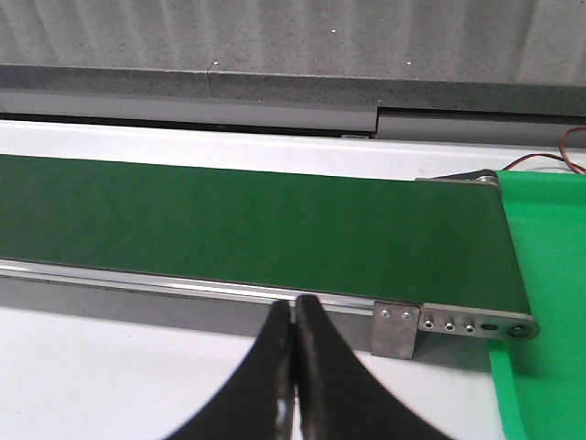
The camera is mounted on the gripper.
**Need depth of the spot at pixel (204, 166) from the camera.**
61.1 cm.

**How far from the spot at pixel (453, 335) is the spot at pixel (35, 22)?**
81.7 cm.

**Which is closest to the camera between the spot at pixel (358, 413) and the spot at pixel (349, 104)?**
The spot at pixel (358, 413).

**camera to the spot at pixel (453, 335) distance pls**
39.3 cm.

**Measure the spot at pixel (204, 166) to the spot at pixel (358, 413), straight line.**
56.7 cm.

